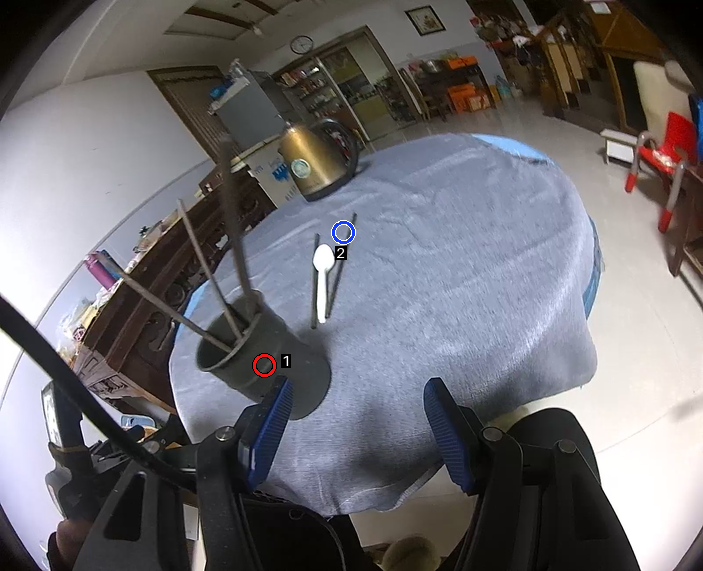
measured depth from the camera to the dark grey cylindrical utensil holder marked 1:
19.6 cm.
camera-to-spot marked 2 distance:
45.9 cm.
